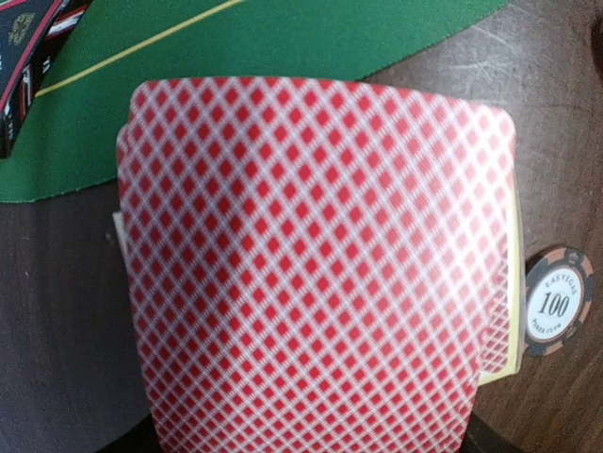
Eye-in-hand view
left or right of the jaws: the chip near <560, 282> -> Relative to the end effector, the chip near <560, 282> falls on the right.
How far to go forward till I'm level with the chip near <560, 282>? -> Looking down the gripper's axis, the fingertips are behind the chip near <560, 282> by 0.6 cm.
